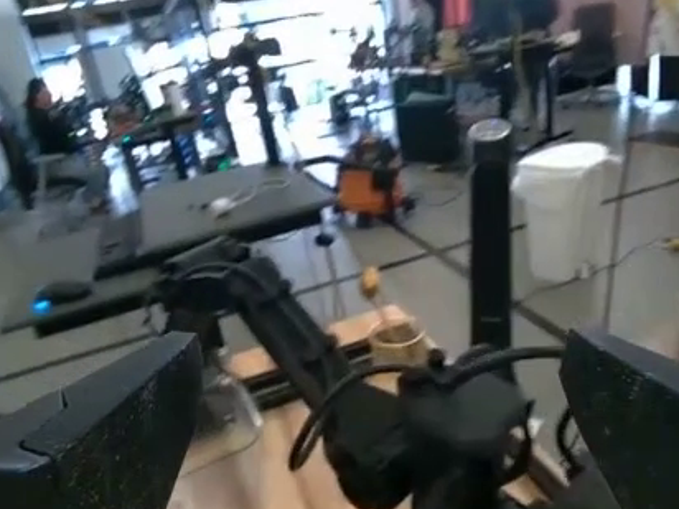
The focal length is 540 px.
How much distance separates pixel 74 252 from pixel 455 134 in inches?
154.41

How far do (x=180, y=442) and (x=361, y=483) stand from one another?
1.039 feet

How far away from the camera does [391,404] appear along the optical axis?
0.417m

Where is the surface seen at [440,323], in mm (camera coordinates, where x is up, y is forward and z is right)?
(-334, 2595, 489)

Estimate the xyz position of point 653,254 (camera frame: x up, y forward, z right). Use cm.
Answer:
(0.0, 282.9, 166.7)

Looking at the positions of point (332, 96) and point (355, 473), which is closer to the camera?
point (355, 473)

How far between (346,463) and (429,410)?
0.329ft

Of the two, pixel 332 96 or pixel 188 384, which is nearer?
pixel 188 384

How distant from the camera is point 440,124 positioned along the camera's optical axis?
4.733 meters

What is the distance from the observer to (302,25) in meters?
4.585

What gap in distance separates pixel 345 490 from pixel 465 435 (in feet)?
0.442

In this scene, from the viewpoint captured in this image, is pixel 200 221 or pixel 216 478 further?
pixel 200 221

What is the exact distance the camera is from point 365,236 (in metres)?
3.790

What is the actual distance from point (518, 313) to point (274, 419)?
1.979m

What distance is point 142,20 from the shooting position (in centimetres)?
464.5

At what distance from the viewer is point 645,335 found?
2.211 metres

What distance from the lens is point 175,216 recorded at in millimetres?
1373

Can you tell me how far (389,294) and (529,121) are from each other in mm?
2501

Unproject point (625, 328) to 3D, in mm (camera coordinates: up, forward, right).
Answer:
(-317, 2282, 1223)

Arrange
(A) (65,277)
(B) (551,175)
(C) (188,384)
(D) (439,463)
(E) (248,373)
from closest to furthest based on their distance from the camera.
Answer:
(C) (188,384)
(D) (439,463)
(E) (248,373)
(A) (65,277)
(B) (551,175)

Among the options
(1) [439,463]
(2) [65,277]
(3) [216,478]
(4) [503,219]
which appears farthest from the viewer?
(4) [503,219]

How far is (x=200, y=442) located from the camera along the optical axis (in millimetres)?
766

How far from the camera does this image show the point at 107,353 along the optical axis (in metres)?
2.706
